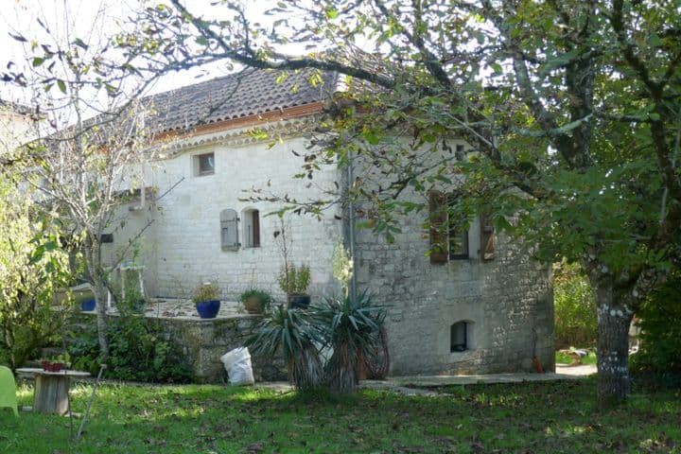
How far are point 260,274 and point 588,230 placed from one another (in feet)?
31.3

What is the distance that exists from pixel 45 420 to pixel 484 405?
5.66 m

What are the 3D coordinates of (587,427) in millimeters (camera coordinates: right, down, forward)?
(2631, 2128, 8367)

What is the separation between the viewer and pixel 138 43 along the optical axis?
8.28 meters

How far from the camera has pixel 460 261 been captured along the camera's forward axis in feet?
53.0

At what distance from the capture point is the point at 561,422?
885 cm

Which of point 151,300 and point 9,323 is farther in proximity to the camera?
point 151,300

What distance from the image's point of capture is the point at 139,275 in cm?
1666

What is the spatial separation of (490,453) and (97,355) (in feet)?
26.8

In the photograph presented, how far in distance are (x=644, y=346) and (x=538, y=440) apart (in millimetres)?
6520

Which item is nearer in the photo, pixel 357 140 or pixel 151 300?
pixel 357 140

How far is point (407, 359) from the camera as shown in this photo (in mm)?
14930

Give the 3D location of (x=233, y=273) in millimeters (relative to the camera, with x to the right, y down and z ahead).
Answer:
(-2190, 955, 16047)

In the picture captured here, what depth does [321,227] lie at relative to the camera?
14.3m

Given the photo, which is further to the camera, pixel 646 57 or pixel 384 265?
pixel 384 265

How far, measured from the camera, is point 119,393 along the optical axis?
10656 millimetres

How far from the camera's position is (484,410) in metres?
10.1

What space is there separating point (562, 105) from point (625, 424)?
399cm

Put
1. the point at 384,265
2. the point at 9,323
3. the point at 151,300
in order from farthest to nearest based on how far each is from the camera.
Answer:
the point at 151,300 → the point at 384,265 → the point at 9,323

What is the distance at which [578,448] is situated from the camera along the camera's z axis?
7.26 metres

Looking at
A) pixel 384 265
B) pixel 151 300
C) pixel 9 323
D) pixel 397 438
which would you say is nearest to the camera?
pixel 397 438

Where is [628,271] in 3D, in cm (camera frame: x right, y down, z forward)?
(333, 52, 909)

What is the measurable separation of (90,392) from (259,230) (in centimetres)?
573
